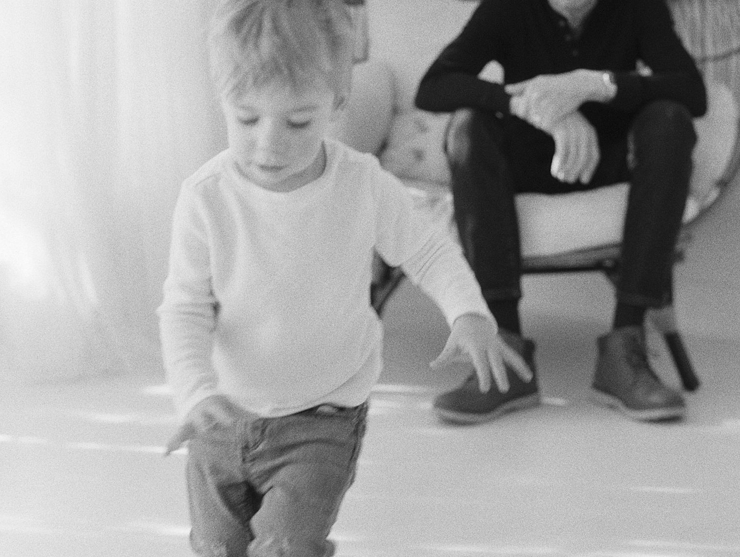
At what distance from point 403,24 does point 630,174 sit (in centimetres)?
71

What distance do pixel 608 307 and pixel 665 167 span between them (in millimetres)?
835

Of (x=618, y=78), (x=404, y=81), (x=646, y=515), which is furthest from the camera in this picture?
(x=404, y=81)

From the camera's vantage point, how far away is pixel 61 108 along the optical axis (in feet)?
8.67

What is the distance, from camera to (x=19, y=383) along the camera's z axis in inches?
103

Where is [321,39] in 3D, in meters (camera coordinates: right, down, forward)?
(-0.05, -0.23, 1.27)

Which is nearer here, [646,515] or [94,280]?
[646,515]

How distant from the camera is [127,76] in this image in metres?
2.76

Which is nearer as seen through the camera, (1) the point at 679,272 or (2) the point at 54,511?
(2) the point at 54,511

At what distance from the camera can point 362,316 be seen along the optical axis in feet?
4.62

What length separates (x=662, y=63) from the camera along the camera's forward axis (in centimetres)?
244

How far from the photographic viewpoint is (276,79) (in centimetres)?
124

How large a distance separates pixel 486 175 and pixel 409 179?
313mm

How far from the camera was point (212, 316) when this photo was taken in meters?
1.36

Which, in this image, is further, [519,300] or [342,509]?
[519,300]

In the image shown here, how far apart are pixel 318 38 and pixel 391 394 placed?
4.27ft

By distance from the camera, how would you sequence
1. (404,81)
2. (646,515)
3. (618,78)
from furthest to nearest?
(404,81) → (618,78) → (646,515)

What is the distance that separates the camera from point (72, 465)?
2146mm

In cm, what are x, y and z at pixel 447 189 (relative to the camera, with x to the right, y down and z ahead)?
(15, -17, 253)

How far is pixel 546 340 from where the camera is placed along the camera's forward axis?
2.94m

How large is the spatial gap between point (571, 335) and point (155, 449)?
1.12m

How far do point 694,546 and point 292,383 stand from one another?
27.3 inches

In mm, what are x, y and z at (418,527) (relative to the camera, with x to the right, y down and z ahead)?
(67, 342, 1851)
